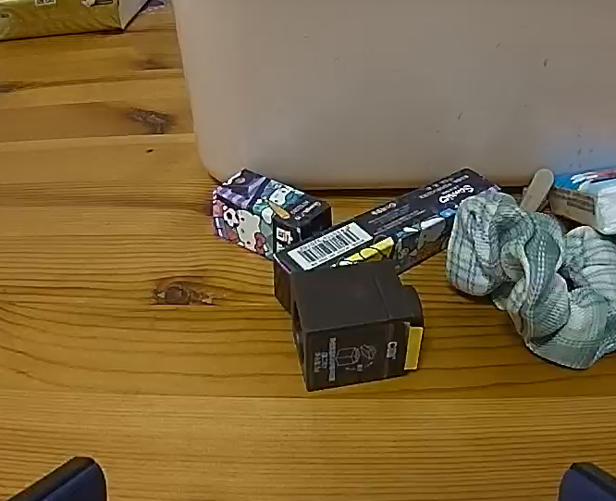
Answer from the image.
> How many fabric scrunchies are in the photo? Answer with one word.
One
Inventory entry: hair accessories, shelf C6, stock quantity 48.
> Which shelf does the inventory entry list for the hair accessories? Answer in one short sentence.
The hair accessories are listed on shelf C6.
> Camera-to-green checked scrunchie located at (548, 276) range? (Unit: cm) Number only.
23.1
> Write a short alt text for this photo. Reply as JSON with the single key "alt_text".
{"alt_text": "Small dark boxes and a checked scrunchie on a wooden surface in front of a pale plastic container"}
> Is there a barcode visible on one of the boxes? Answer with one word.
Yes
